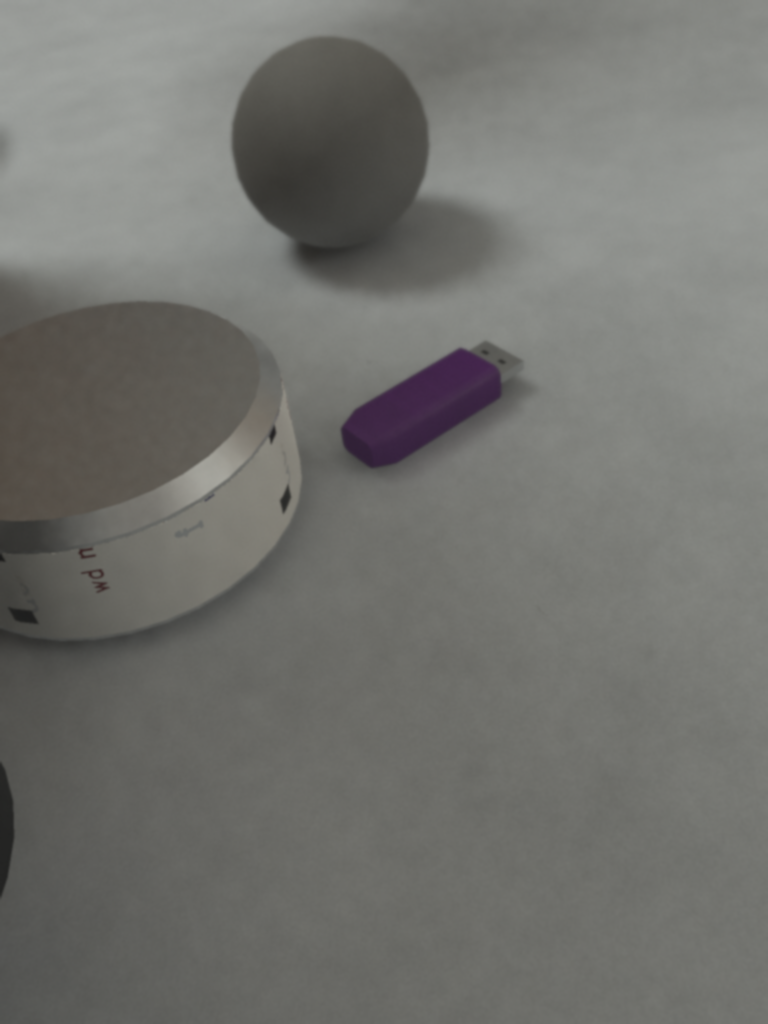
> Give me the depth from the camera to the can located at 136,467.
Around 196 millimeters.
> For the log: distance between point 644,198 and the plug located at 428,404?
Roughly 136 millimeters.
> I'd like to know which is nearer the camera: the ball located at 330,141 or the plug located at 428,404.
That's the plug.
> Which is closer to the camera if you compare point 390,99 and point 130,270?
Pretty sure it's point 390,99.
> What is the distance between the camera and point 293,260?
I'd estimate 320 millimeters.
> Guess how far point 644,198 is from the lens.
Roughly 326 millimeters.
